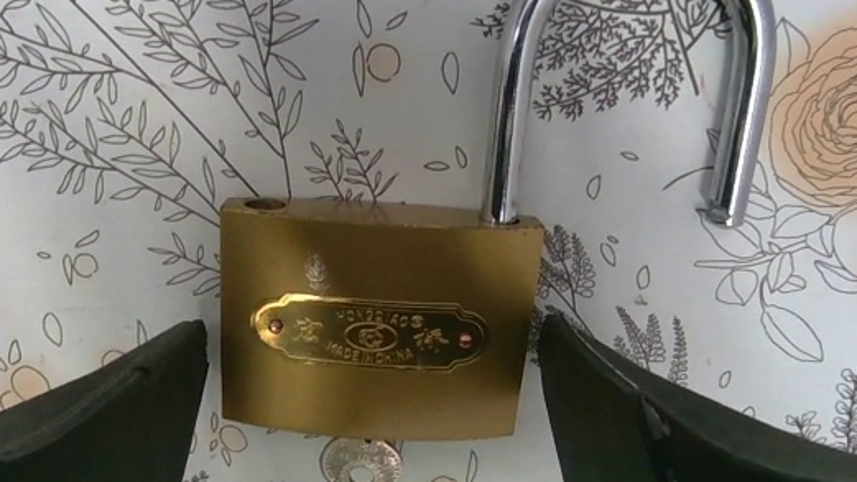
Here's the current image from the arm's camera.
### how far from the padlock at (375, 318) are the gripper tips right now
16 mm.

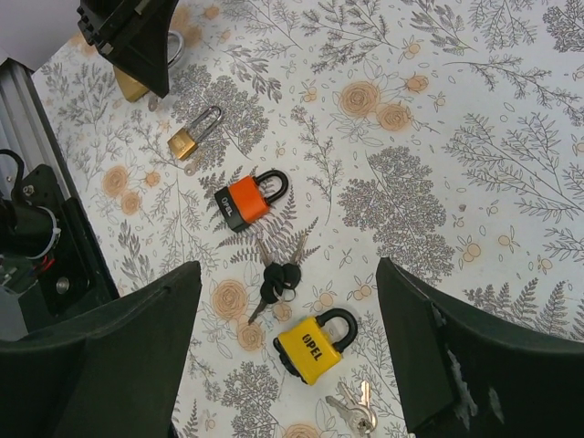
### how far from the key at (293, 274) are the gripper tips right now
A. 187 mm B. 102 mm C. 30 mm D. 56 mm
A

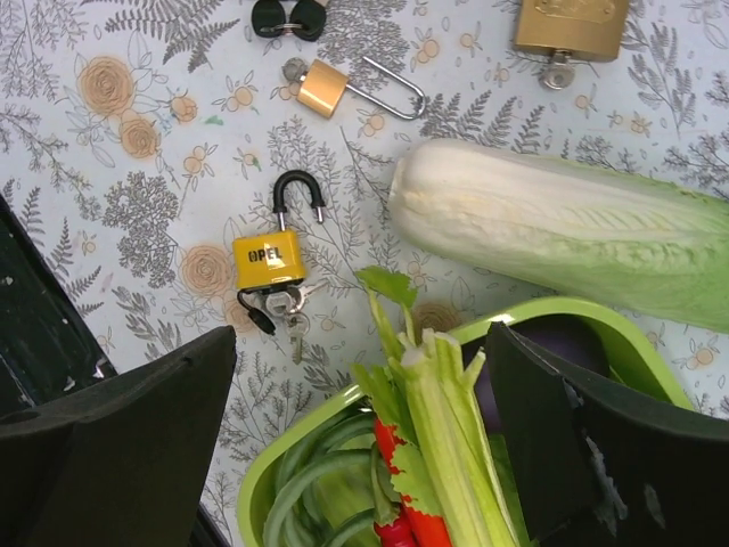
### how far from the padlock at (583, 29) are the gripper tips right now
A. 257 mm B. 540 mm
A

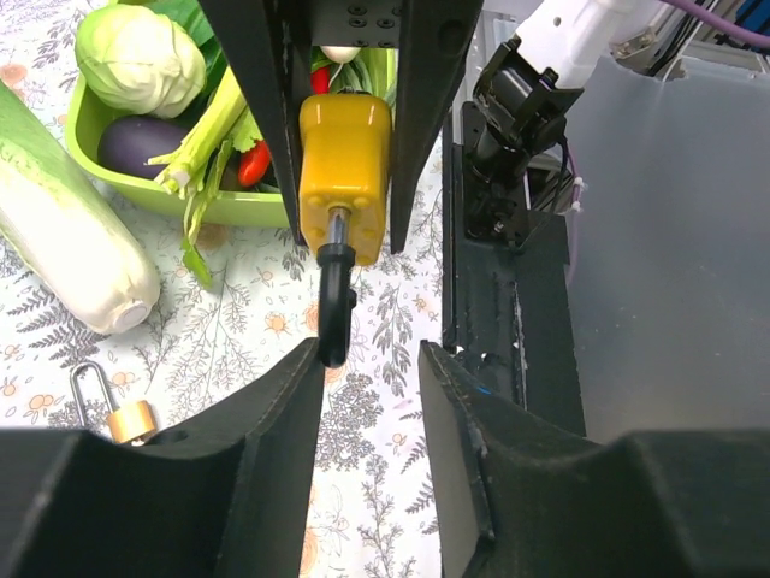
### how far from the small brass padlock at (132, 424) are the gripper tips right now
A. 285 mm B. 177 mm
A

